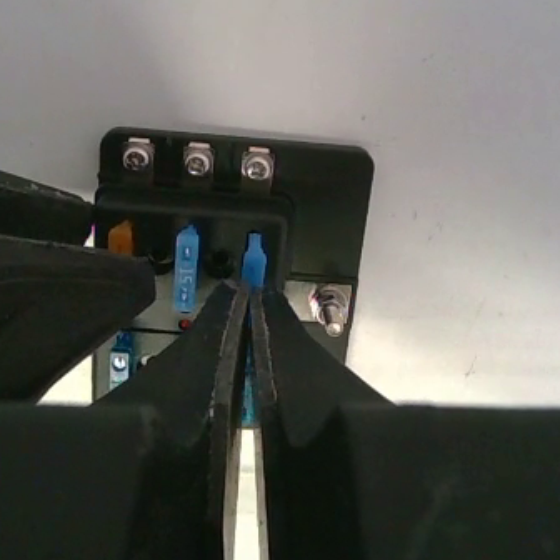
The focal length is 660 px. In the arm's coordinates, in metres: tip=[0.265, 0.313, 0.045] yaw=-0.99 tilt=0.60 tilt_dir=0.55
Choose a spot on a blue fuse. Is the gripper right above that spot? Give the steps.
Blue fuse: at (252, 270)
Where the gripper would land: (236, 273)
Gap right in the image ≈ 0.004 m
Gap up in the image ≈ 0.002 m
Image right, in the arm's axes = (cos(yaw), sin(yaw)) = (cos(-0.99), sin(-0.99)) = (0.549, -0.836)
Image up, in the arm's axes = (-sin(yaw), cos(yaw)) = (0.836, 0.549)
Move = gap right × image right + gap up × image up = 0.004 × (0.549, -0.836) + 0.002 × (0.836, 0.549) = (0.004, -0.002) m
New position = tip + move = (0.265, 0.313) + (0.004, -0.002) = (0.269, 0.311) m
Distance to move = √(0.004² + (-0.002)²) = 0.004 m
Lined up (within 0.02 m)? 0.004 < 0.02, so yes
